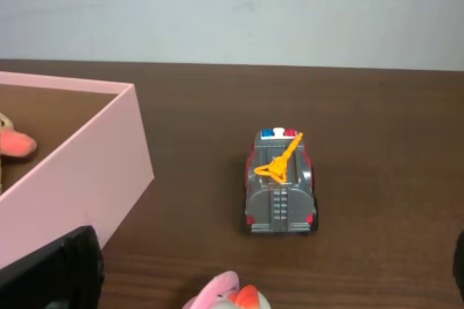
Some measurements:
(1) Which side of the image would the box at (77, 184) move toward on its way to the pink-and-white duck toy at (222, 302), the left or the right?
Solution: Right
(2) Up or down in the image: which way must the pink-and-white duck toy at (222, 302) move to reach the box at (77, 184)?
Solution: Up
